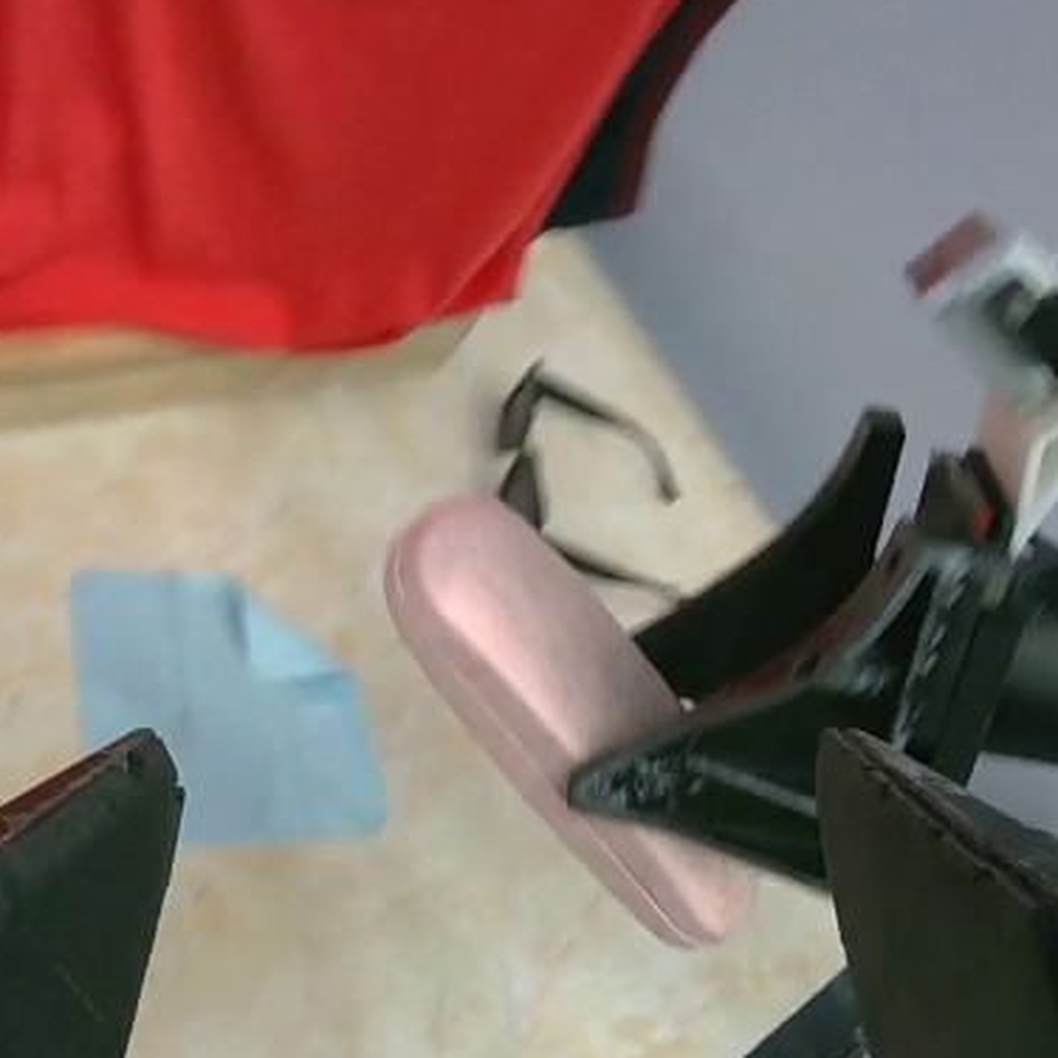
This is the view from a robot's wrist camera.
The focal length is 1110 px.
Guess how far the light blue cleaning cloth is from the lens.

20.1 inches

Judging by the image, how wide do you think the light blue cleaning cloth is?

5.4 inches

